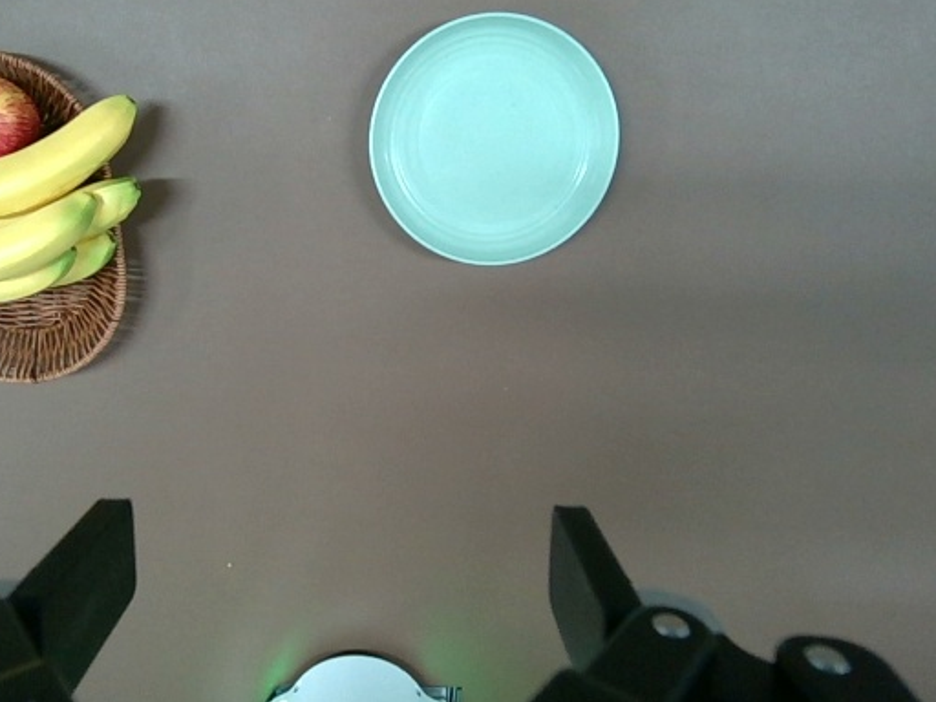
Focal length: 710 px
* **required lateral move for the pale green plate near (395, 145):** right
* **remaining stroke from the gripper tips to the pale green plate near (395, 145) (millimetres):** 429
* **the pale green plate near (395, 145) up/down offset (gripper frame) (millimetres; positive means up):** 134
